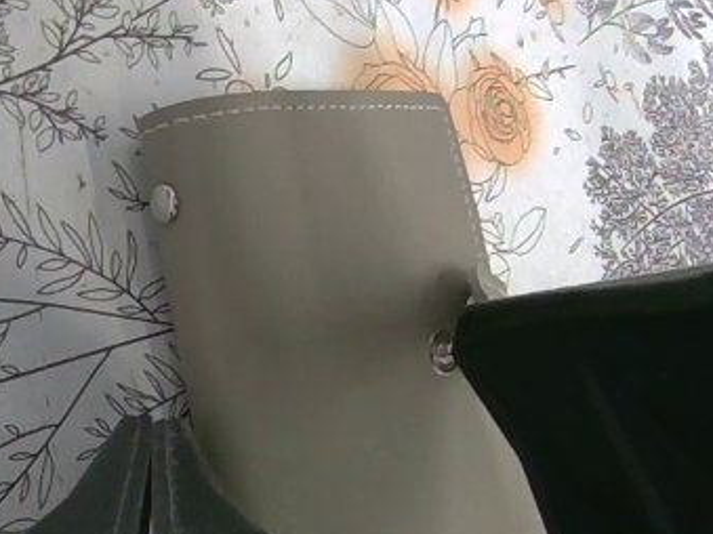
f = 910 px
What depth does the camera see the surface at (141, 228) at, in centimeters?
15.6 cm
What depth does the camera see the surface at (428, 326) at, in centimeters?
17.7 cm
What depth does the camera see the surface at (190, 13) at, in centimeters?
17.3 cm
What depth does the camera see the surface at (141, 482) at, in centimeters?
10.8 cm
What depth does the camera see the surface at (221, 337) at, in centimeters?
14.8 cm
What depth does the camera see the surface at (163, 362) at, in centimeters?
15.4 cm
